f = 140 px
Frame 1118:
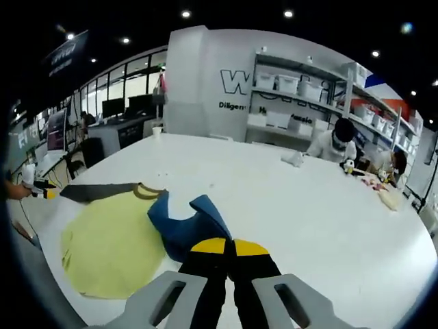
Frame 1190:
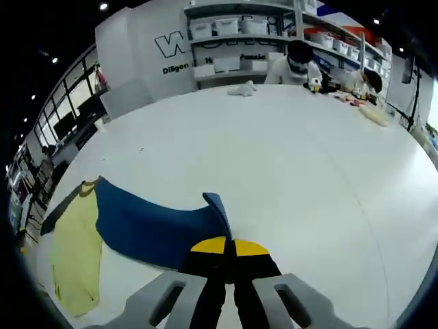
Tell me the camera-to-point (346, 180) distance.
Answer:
It's 0.224 meters away.
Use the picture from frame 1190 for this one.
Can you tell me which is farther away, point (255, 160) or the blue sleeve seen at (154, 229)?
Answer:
It's point (255, 160).
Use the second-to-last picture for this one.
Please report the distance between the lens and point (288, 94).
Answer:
About 1.618 meters from the camera.
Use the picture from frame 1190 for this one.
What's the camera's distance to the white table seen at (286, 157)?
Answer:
It's 0.290 meters away.
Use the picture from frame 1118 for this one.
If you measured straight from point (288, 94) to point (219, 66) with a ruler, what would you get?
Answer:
Looks like 1.395 meters.
